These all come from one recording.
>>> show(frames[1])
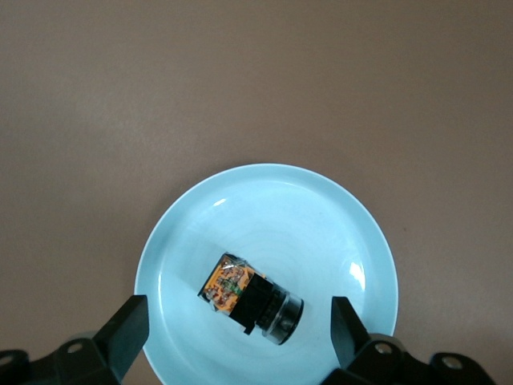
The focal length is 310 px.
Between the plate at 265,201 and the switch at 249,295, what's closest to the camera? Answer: The switch is closest.
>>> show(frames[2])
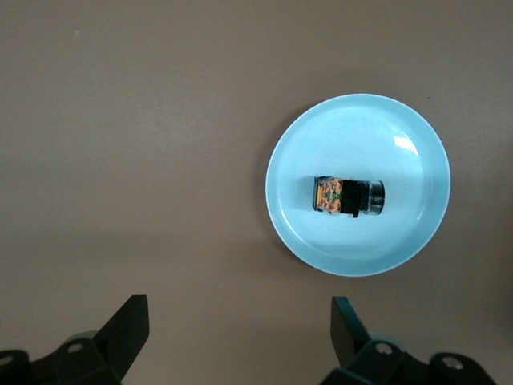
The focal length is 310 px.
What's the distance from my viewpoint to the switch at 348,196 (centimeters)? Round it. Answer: I'd estimate 30 centimeters.
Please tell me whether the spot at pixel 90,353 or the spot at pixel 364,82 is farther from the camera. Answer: The spot at pixel 364,82 sits farther back.
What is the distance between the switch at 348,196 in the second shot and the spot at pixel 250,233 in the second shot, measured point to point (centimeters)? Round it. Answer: My estimate is 11 centimeters.
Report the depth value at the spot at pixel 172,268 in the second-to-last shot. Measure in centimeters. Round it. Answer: It's about 23 centimeters away.
